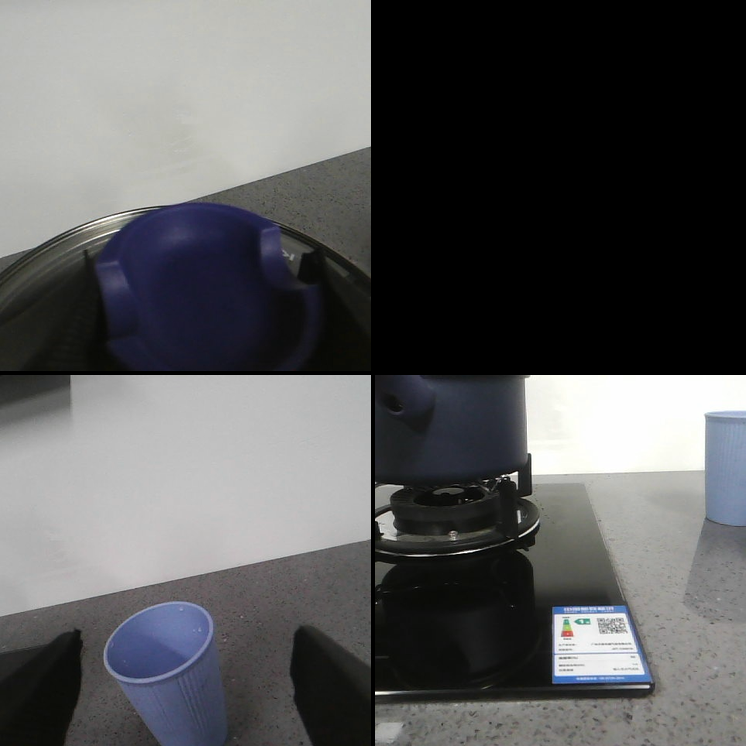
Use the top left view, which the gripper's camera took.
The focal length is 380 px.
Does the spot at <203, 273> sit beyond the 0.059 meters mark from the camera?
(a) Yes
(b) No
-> (a) Yes
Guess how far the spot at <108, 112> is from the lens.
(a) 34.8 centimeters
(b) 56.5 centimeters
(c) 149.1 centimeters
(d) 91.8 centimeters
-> (a) 34.8 centimeters
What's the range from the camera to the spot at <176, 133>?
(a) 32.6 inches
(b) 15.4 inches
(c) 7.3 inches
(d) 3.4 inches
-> (b) 15.4 inches
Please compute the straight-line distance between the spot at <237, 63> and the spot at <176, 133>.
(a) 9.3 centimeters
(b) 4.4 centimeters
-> (a) 9.3 centimeters
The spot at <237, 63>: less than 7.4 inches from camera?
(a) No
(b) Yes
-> (a) No
